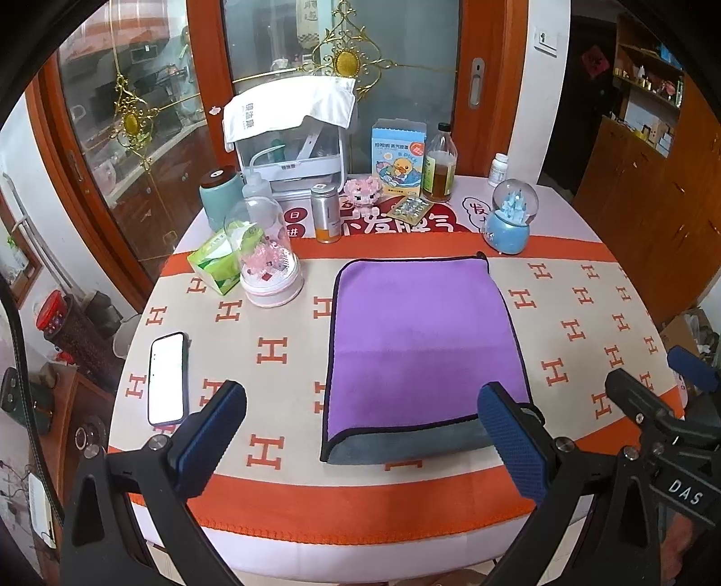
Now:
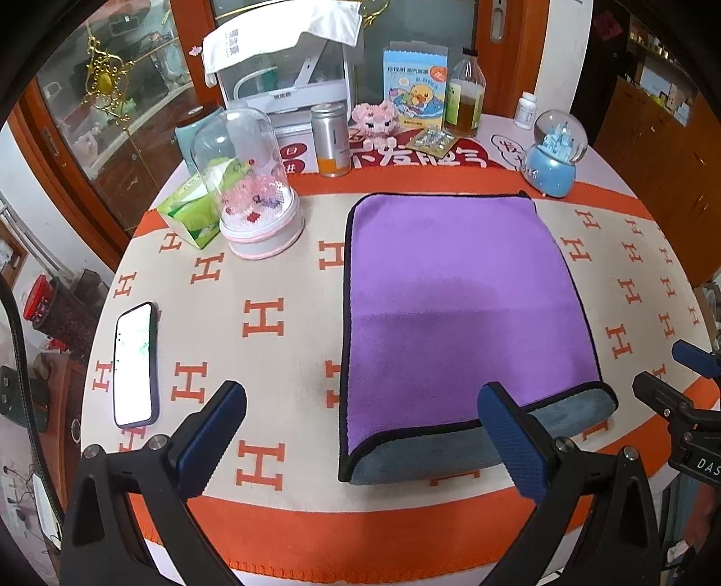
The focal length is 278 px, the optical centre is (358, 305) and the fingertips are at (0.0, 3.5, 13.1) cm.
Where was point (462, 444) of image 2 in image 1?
[410, 441]
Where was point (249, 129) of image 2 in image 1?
[265, 210]
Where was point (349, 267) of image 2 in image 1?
[334, 317]
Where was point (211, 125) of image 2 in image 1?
[237, 207]
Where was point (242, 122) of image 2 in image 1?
[260, 206]
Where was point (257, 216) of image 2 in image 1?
[269, 276]
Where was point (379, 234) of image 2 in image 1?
[359, 292]
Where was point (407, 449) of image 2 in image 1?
[368, 441]
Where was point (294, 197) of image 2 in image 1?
[297, 262]
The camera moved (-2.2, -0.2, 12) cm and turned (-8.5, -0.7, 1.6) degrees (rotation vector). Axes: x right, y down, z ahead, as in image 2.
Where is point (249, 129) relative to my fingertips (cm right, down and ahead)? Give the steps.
In image 1: (265, 210)
Lens distortion: too large to triangulate
Estimated depth: about 21.8 cm
Right of the camera: about -10.8 cm
Down from the camera: about -17.3 cm
Offset = (right, down, depth) - fingertips = (-10.8, -17.3, 21.8) - (0.0, 3.5, 13.1) = (-10.8, -20.8, 8.7) cm
Between the fingers? no
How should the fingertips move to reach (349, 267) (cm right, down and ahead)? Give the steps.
In image 1: (334, 317)
Lens distortion: small
Corrected for the turn = (334, 317) rotated by (8.5, 0.7, -1.6) degrees = (337, 276)
Parallax in x = 337 - 349 = -12 px
Pixels from centre = 337 - 358 = -21 px
Depth = (focal length * move right - pixels from centre * move ahead) / parallax = (278 * (-2.2) - (-21) * 12) / (-12) = (-611.6 - (-252)) / (-12) = -359.6 / (-12) = 30.0 cm
Right of the camera: about -1.1 cm
Down from the camera: about -4.2 cm
Offset = (right, down, depth) - fingertips = (-1.1, -4.2, 30.0) - (0.0, 3.5, 13.1) = (-1.1, -7.7, 16.9) cm
Between the fingers? no
